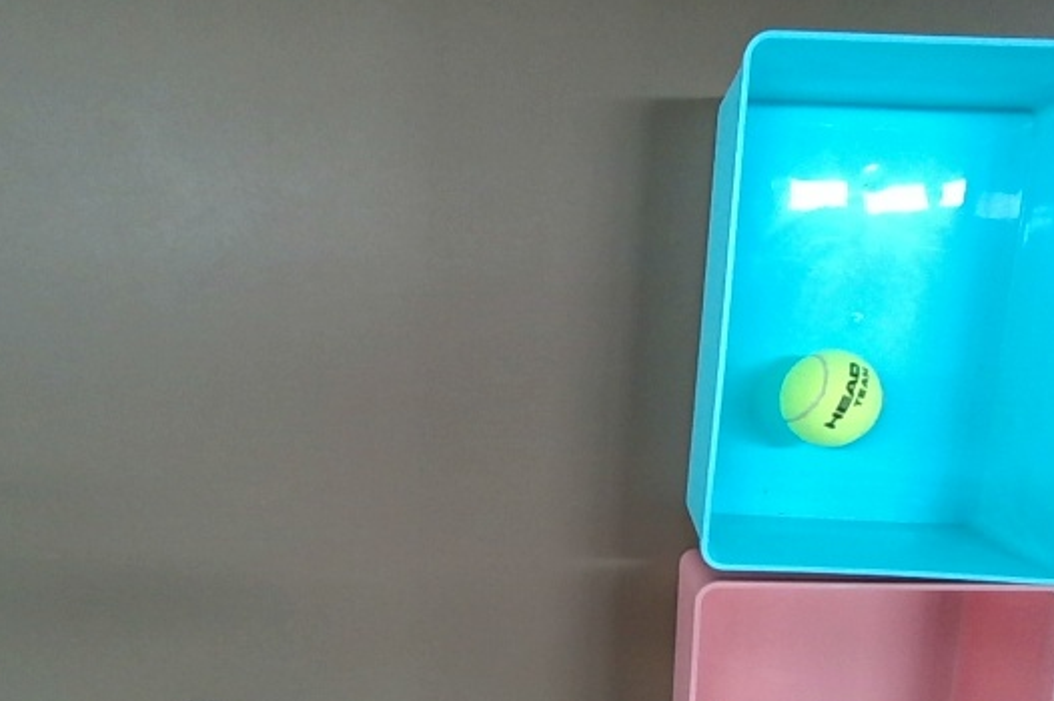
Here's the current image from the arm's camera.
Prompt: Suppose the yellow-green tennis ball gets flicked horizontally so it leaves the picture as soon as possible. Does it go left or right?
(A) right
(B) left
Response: A

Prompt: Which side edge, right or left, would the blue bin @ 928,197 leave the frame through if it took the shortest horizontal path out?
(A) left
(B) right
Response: B

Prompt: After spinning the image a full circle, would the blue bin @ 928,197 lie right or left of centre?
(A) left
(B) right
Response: B

